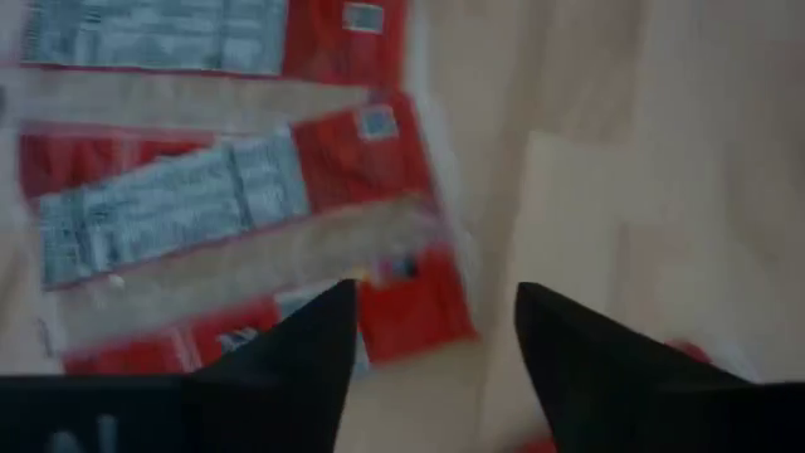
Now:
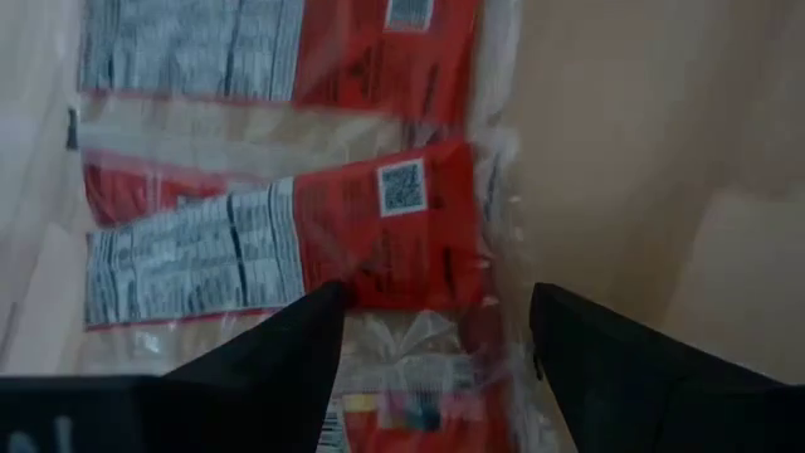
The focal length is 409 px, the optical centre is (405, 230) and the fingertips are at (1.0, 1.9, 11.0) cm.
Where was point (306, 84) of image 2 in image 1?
[291, 64]
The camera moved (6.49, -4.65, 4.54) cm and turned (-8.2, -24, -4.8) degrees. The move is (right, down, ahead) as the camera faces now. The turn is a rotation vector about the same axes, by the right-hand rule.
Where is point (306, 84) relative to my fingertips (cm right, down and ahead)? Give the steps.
Match in image 1: (291, 64)
Lens distortion: small
With the camera's turn undone = (291, 64) rotated by (8.2, 24, 4.8) degrees = (481, -7)
Parallax in x = 481 − 306 = 175 px
Pixels from centre = 481 − 405 = 76 px
Depth = (focal length × move right − pixels from centre × move ahead) ÷ parallax = (409 × 6.49 − 76 × 4.54) ÷ 175 = (2654.41 − 345.04) ÷ 175 = 2309.37 ÷ 175 = 13.2 cm
Right of the camera = (x − centre x) × depth ÷ focal length = (306 − 405) × 13.2 ÷ 409 = -3.2 cm
Down from the camera = (y − centre y) × depth ÷ focal length = (84 − 230) × 13.2 ÷ 409 = -4.7 cm
From the fingertips = (right, down, depth) − fingertips = (-3.2, -4.7, 13.2) − (1.0, 1.9, 11.0) = (-4.2, -6.6, 2.2) cm
Between the fingers? no
